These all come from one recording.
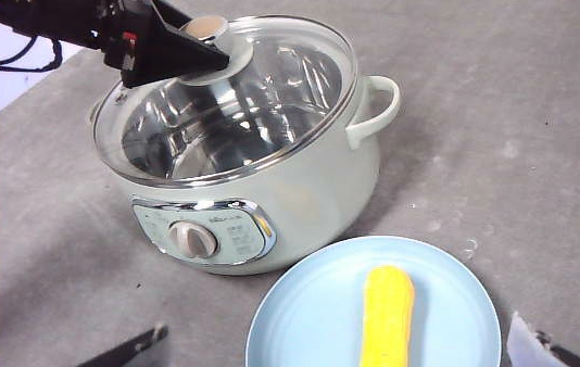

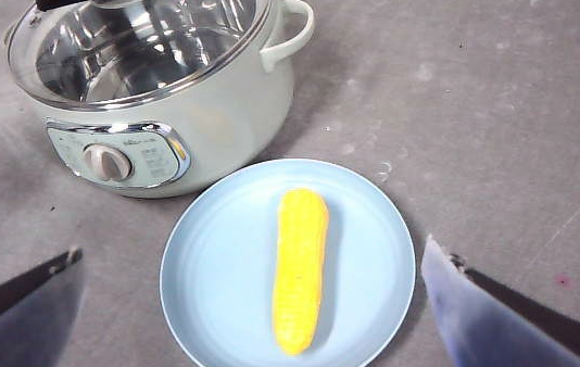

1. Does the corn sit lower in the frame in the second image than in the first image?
No
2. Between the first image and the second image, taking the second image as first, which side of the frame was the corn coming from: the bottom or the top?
The top
